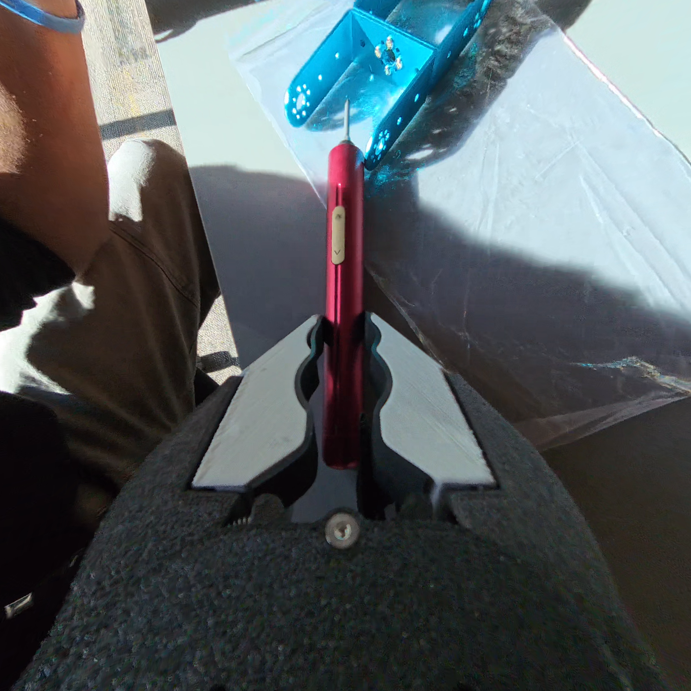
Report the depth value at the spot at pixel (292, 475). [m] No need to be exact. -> Roughly 0.07 m
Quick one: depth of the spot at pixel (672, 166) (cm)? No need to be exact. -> Roughly 16 cm
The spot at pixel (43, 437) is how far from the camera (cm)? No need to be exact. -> Roughly 24 cm
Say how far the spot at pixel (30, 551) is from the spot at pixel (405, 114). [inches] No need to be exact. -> Roughly 14 in
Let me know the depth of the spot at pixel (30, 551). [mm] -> Roughly 197 mm
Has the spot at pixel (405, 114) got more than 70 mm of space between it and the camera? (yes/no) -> Yes
